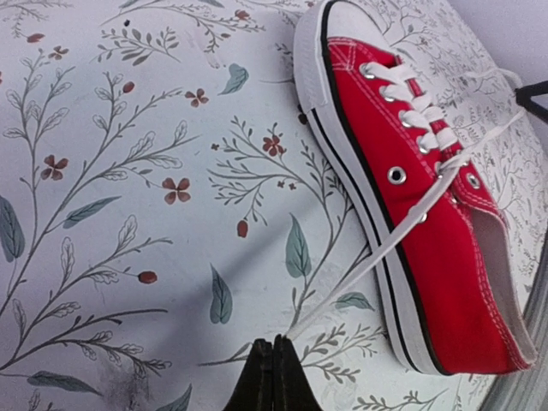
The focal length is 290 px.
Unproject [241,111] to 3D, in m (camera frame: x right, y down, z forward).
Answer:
(-0.017, -0.050, 0.156)

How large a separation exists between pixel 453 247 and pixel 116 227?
0.480 feet

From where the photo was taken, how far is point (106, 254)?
0.111 metres

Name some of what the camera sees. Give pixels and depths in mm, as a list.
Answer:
- shoe [428, 223]: 114 mm

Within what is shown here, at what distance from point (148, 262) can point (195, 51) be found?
12.4cm

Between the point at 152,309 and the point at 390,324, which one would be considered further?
the point at 390,324

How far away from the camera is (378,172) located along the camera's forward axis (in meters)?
0.129

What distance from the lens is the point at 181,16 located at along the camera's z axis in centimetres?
16.2

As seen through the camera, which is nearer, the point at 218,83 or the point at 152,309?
the point at 152,309

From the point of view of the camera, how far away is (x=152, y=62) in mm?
145

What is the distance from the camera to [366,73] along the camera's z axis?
13.5 centimetres

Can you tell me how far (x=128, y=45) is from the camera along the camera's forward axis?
0.142 metres

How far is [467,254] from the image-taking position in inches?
4.13

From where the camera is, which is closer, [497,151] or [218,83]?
[218,83]

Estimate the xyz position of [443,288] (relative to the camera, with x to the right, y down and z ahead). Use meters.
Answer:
(0.076, 0.039, 0.111)

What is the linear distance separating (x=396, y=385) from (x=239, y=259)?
0.125m

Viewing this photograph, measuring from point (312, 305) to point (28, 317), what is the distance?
0.440 ft

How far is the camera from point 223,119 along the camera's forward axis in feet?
0.494
